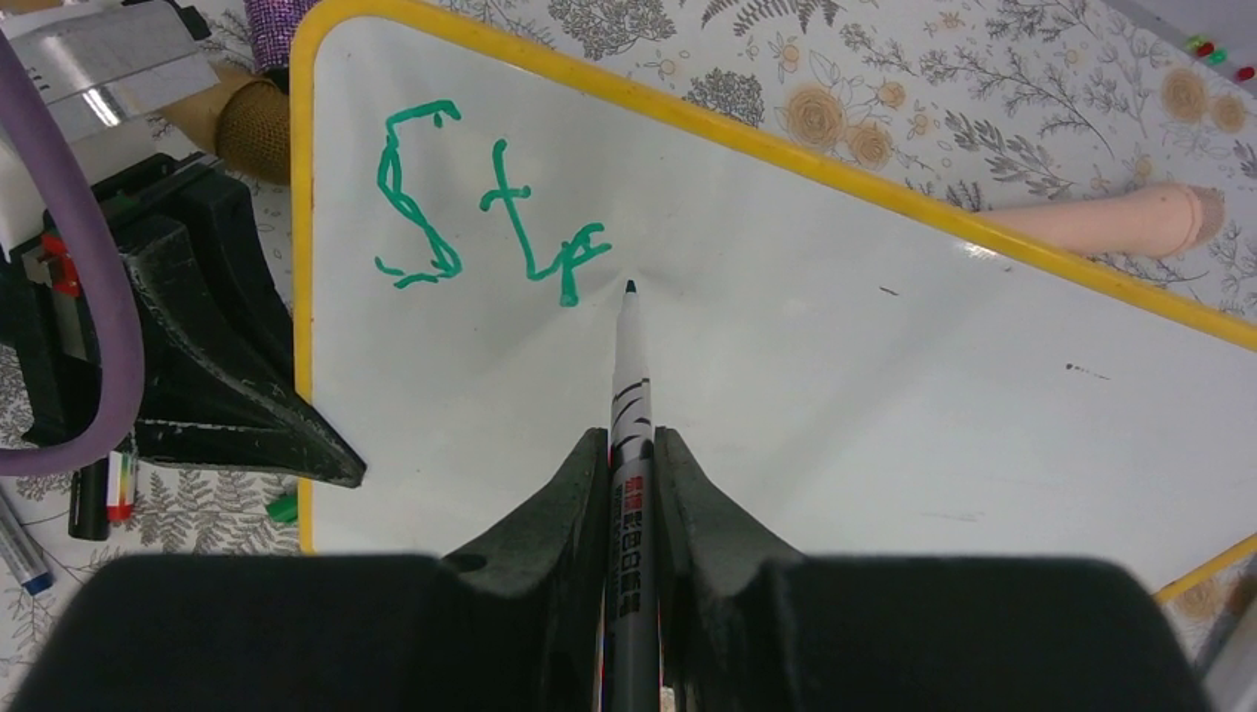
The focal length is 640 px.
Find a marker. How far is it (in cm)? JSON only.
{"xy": [630, 631], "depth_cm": 9.4}
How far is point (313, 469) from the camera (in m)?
0.258
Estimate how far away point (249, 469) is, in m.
0.251
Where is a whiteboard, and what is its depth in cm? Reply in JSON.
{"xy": [931, 404], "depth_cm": 21.4}
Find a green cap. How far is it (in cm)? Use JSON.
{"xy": [280, 511], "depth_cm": 32.8}
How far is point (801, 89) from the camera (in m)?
0.402
